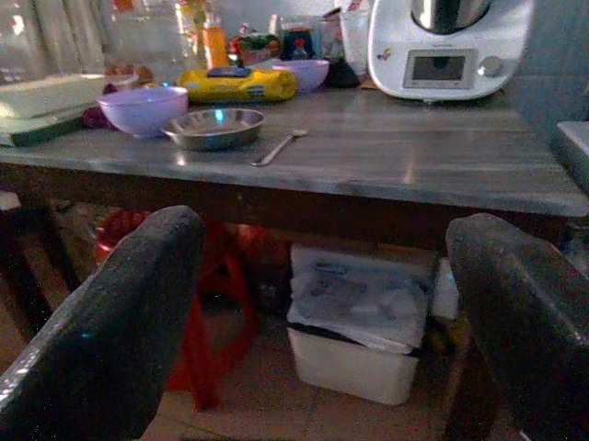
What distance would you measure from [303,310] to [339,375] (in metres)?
0.209

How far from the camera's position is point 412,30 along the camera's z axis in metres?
0.728

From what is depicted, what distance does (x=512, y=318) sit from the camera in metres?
0.072

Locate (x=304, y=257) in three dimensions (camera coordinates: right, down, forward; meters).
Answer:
(0.028, 0.116, 1.045)

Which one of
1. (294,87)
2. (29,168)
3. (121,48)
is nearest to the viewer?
(29,168)

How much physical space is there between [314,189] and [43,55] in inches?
51.53

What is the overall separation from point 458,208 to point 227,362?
77.2 centimetres

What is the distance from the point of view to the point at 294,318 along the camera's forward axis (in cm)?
87.8

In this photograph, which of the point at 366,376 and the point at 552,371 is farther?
the point at 366,376

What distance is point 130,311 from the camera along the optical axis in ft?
0.202

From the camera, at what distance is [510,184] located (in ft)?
1.262

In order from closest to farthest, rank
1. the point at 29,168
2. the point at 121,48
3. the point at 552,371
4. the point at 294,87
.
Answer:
the point at 552,371, the point at 29,168, the point at 294,87, the point at 121,48

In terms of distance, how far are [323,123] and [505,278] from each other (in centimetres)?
57.8

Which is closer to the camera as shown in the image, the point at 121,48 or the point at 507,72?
the point at 507,72

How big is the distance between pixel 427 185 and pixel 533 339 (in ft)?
1.139

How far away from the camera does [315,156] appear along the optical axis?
489mm

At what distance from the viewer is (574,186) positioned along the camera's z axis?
371 mm

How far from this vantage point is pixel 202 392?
0.926 meters

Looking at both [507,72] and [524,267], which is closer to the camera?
[524,267]

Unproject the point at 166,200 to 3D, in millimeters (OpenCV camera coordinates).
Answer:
(-178, -22, 519)

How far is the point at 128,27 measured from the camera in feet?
3.640

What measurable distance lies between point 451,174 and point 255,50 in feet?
2.225

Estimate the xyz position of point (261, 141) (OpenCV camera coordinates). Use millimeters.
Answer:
(-49, -113, 559)
